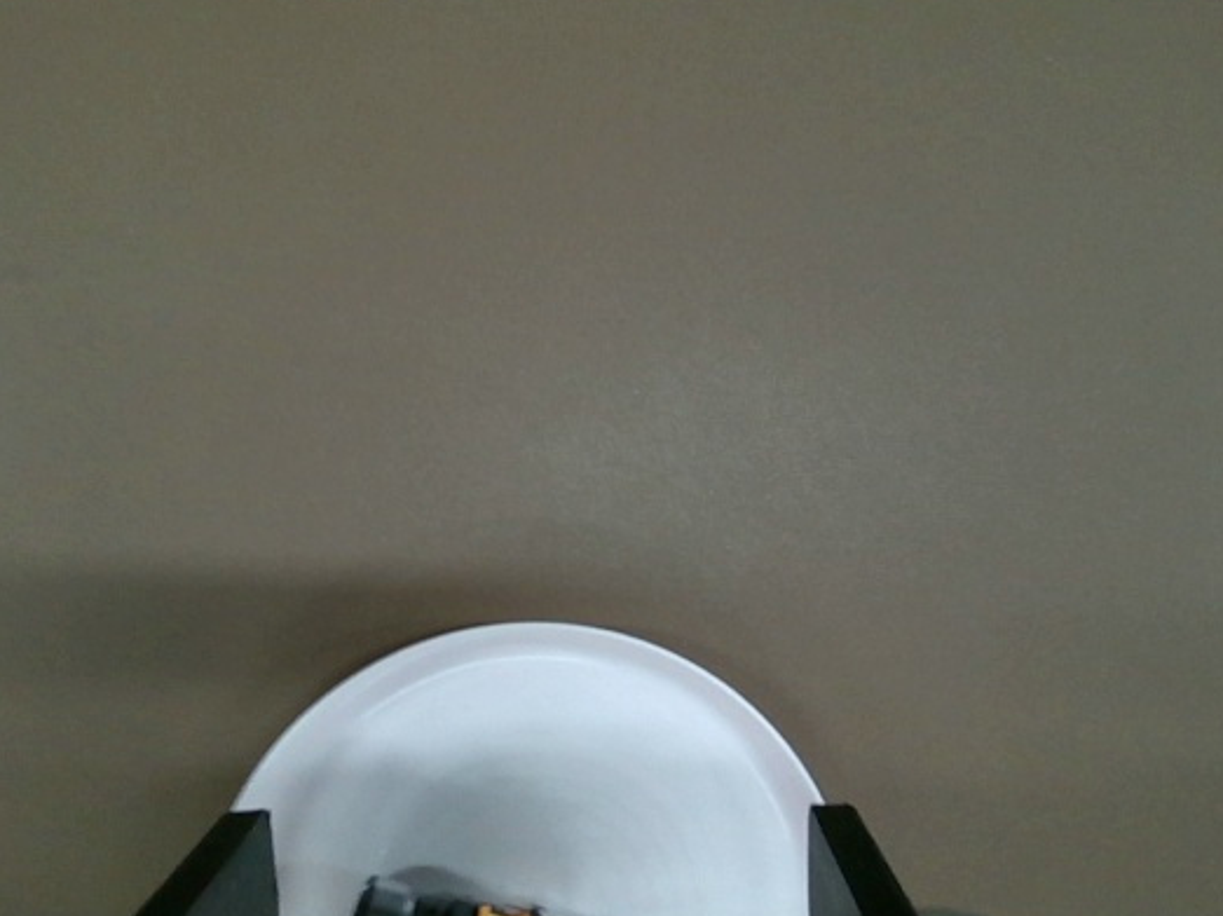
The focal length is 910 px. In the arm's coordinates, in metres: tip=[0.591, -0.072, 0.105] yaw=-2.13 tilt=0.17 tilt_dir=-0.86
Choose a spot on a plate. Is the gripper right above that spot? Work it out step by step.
Plate: pixel (561, 769)
Spot straight below the gripper: (542, 711)
Error right in the picture ~ 0.005 m
Error up in the picture ~ -0.018 m
Picture right, in the arm's axes = (cos(yaw), sin(yaw)) = (cos(-2.13), sin(-2.13)) = (-0.531, -0.848)
Picture up, in the arm's axes = (-sin(yaw), cos(yaw)) = (0.848, -0.531)
Move = error right * picture right + error up * picture up = 0.005 * (-0.531, -0.848) + (-0.018) * (0.848, -0.531) = (-0.018, 0.005) m
New position = tip + move = (0.591, -0.072) + (-0.018, 0.005) = (0.573, -0.067) m
Length of the move = sqrt((-0.018)**2 + 0.005**2) = 0.019 m
Lined up (within 0.02 m)? 0.019 < 0.02, so yes
